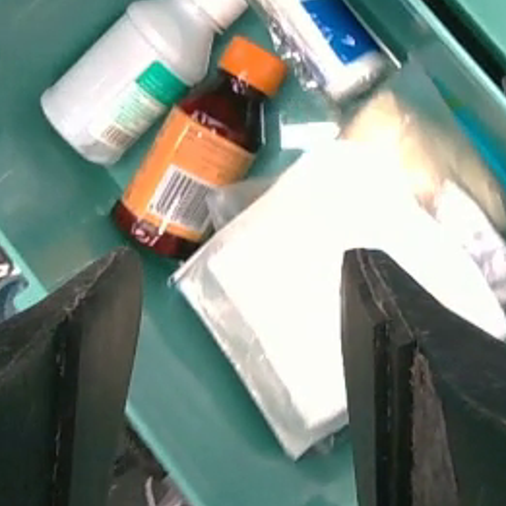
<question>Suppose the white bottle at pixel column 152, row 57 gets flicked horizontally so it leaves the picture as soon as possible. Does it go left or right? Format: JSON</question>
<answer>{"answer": "left"}</answer>
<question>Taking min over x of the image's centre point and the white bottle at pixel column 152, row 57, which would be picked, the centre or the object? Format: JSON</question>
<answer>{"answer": "the object"}</answer>
